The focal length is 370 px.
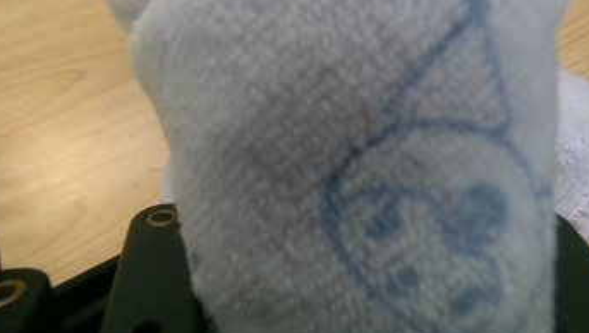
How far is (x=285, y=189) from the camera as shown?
55 millimetres

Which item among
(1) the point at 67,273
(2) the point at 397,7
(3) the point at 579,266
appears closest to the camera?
(2) the point at 397,7

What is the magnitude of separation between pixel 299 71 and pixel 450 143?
23mm

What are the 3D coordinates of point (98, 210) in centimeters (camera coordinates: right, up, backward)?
(-9.7, -2.2, -18.2)

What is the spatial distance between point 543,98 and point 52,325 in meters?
0.091

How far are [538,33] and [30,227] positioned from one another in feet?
0.686

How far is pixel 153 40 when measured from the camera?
0.059 m

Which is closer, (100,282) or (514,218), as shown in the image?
(514,218)

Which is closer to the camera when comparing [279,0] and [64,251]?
[279,0]

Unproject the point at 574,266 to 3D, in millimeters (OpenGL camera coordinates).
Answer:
(53, -19, -72)

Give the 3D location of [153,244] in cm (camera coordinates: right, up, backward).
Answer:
(-3.0, -1.7, -7.9)

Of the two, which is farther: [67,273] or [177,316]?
[67,273]

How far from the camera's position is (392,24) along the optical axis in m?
0.049

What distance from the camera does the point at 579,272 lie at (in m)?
0.071

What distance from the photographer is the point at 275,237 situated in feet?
0.187

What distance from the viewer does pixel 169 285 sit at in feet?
0.221

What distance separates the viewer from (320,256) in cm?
5.5

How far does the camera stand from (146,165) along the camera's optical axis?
187 mm

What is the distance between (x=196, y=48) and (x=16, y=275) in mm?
56

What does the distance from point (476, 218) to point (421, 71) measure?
2.2 cm

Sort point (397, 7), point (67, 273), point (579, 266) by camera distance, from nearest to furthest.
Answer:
point (397, 7) → point (579, 266) → point (67, 273)

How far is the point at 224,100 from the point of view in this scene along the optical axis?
55 mm
